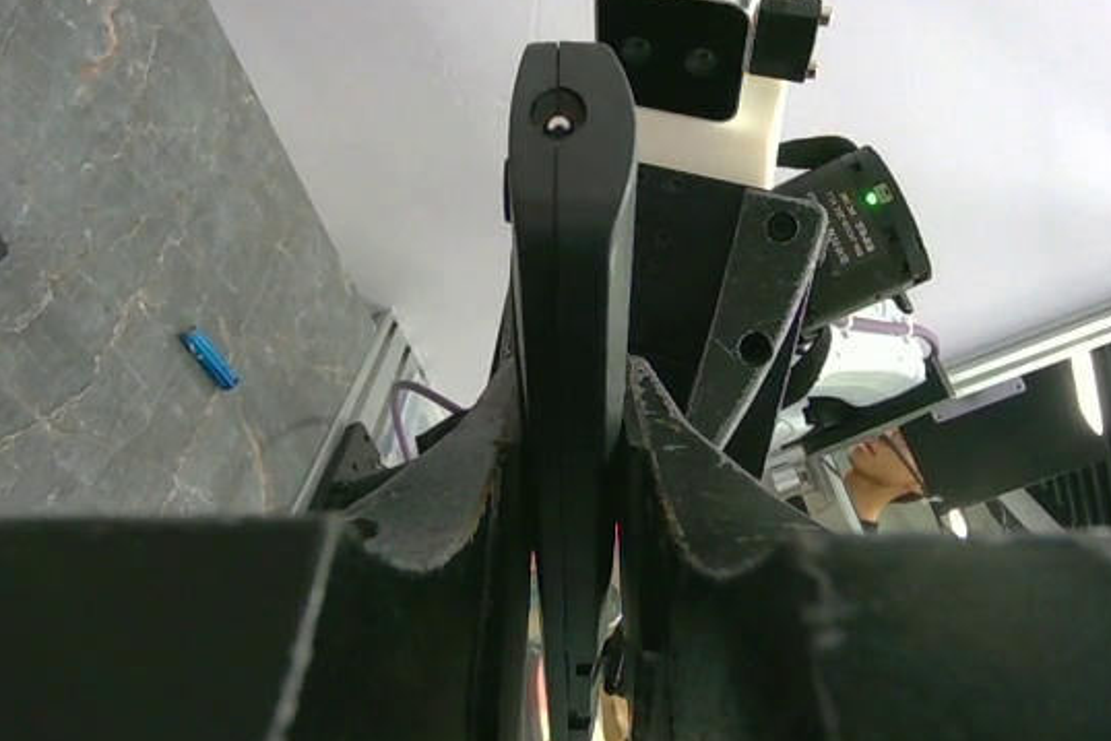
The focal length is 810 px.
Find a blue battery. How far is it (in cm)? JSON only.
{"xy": [197, 343], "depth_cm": 44.9}
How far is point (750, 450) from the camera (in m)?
0.21
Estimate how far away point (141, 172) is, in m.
0.47
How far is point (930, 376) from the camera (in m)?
0.53
